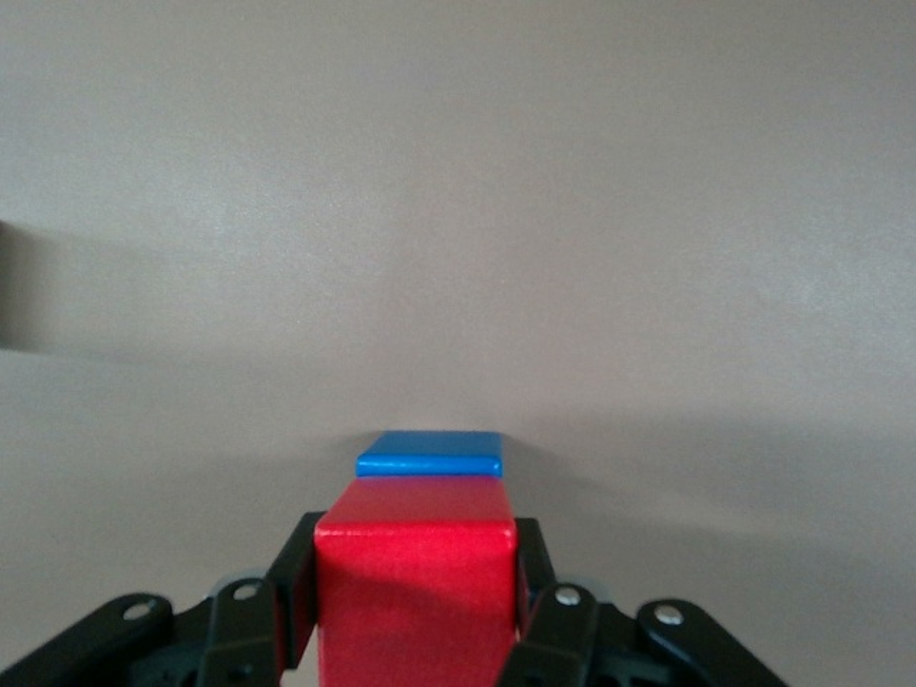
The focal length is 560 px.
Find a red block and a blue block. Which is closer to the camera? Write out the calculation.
Red block: at (415, 550), depth ≈ 13.4 cm
Blue block: at (398, 454), depth ≈ 19.2 cm
Depths: 13.4 < 19.2
Answer: red block
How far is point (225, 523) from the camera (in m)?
0.24
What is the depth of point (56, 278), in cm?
24.4
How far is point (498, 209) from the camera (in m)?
0.23
